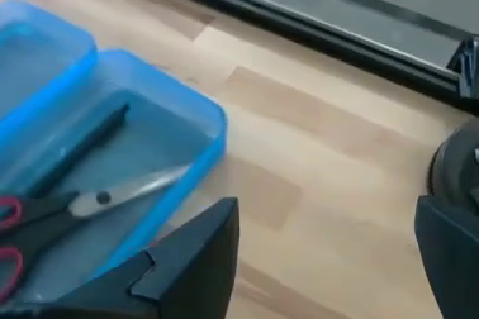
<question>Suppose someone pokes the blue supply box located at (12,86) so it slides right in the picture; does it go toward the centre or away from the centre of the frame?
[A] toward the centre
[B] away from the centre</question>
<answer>A</answer>
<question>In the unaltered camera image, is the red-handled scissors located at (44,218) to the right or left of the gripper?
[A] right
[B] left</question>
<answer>B</answer>
